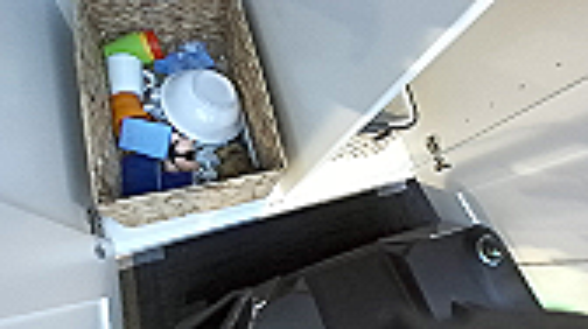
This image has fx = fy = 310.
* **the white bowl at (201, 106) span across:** 15.4 cm
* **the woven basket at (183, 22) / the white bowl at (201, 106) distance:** 23.3 cm
